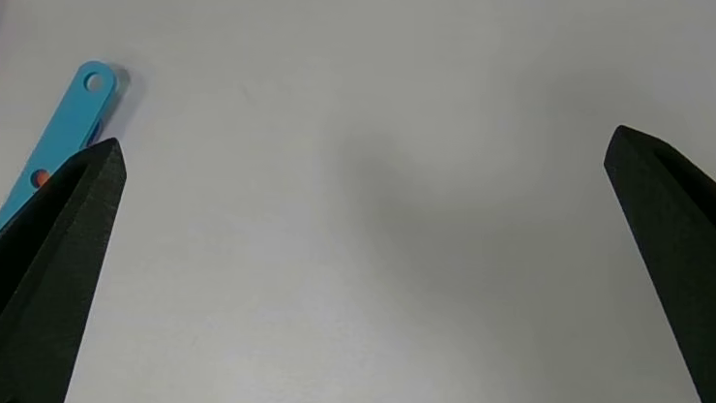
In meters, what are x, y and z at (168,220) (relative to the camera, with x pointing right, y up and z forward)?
(-0.085, -0.008, 0.277)

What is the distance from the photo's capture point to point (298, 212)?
0.272 meters

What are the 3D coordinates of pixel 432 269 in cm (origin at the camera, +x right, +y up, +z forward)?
(3.0, -2.8, 26.3)

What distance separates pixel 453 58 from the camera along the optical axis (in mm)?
276

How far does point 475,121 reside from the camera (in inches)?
10.65

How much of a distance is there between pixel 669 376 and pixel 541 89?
12.3 cm

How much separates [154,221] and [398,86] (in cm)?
12.4

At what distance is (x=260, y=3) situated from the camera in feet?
0.946

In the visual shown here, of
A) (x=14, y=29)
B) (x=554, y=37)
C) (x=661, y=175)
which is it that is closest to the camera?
(x=661, y=175)

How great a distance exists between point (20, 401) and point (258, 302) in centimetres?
18.8

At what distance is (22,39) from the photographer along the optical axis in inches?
11.73

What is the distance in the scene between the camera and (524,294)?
258mm

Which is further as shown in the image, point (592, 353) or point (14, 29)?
point (14, 29)

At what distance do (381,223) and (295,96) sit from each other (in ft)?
0.225

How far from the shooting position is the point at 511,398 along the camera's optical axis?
0.253 metres

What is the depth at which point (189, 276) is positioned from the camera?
0.894 feet

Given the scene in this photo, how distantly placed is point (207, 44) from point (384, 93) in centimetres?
8.6

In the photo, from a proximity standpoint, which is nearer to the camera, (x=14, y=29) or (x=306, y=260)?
(x=306, y=260)

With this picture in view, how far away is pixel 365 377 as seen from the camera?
259 millimetres

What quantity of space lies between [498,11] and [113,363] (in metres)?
0.228

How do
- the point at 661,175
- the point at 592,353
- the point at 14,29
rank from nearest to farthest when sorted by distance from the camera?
the point at 661,175
the point at 592,353
the point at 14,29

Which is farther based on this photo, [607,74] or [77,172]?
[607,74]

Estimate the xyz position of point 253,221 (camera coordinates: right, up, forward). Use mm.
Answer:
(-46, -9, 273)
